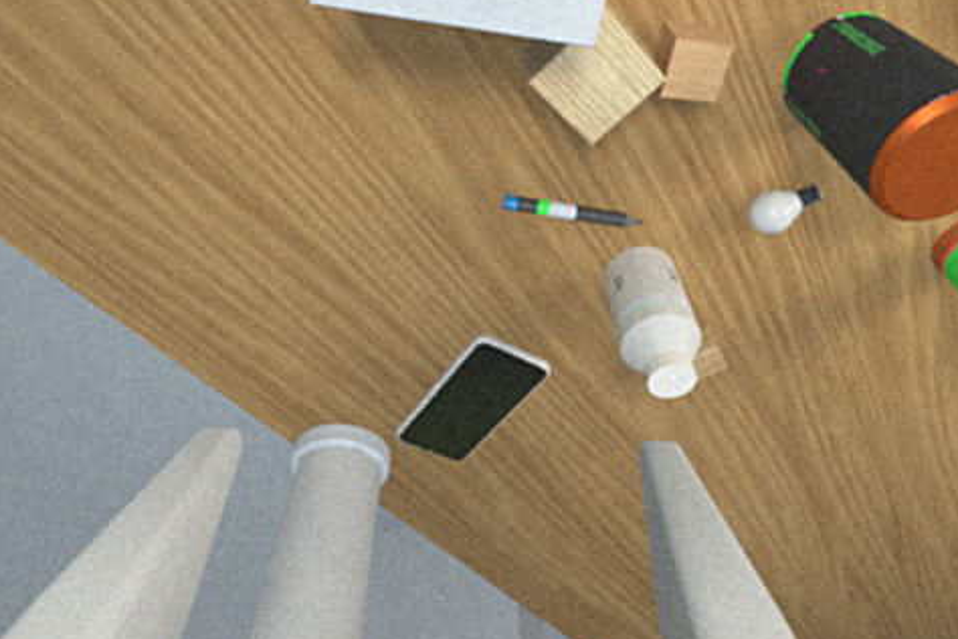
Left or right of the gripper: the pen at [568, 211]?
Right.

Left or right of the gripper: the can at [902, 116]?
Right.

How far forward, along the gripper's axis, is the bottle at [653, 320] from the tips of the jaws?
23.0 centimeters.

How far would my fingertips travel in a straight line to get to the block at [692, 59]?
29.5 centimeters.

